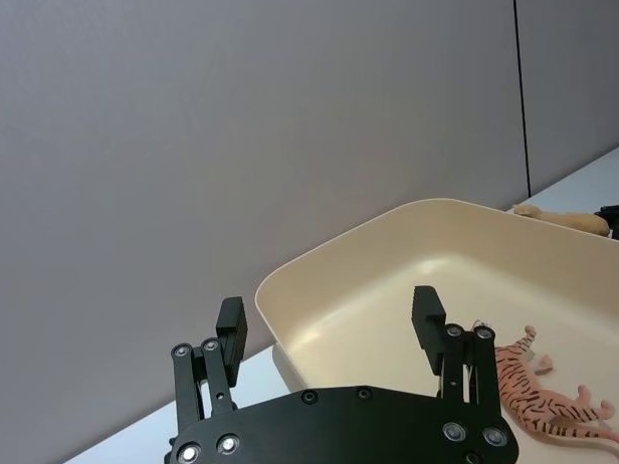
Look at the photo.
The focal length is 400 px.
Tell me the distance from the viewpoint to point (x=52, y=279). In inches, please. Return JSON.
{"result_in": 11.9}
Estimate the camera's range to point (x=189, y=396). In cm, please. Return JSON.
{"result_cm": 13.8}
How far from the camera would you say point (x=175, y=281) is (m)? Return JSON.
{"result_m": 0.351}
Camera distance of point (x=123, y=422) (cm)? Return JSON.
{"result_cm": 36.1}
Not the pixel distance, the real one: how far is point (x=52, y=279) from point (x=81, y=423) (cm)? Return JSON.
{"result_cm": 13.8}
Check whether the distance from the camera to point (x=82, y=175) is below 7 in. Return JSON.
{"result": false}
